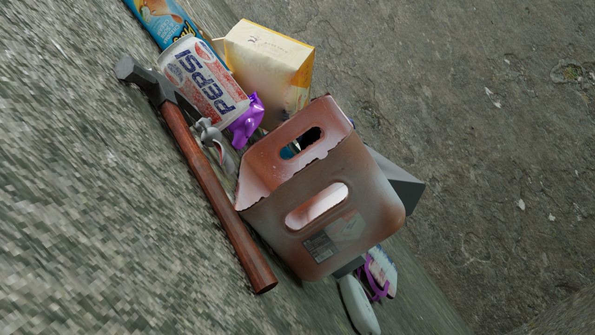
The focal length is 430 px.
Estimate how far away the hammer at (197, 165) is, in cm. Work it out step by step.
Edge pixels: (130, 57), (277, 285)
Physical size across the view ≈ 30.8 cm
Size in the image = √((277 - 130)² + (285 - 57)²) = 271 px
Depth = focal length · physical size / size in the image = 430 · 30.8 / 271 = 48.9 cm
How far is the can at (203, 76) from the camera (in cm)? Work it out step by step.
Edge pixels: (171, 44), (237, 118)
Physical size across the view ≈ 14.9 cm
Size in the image = √((237 - 171)² + (118 - 44)²) = 99 px
Depth = focal length · physical size / size in the image = 430 · 14.9 / 99 = 64.7 cm
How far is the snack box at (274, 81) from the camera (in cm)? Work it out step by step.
Edge pixels: (268, 28), (268, 131)
Physical size across the view ≈ 18.7 cm
Size in the image = 131 - 28 = 103 px
Depth = focal length · physical size / size in the image = 430 · 18.7 / 103 = 78.1 cm
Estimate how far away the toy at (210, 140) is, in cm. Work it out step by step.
Edge pixels: (196, 121), (234, 170)
Physical size across the view ≈ 8.6 cm
Size in the image = √((234 - 196)² + (170 - 121)²) = 62 px
Depth = focal length · physical size / size in the image = 430 · 8.6 / 62 = 59.6 cm
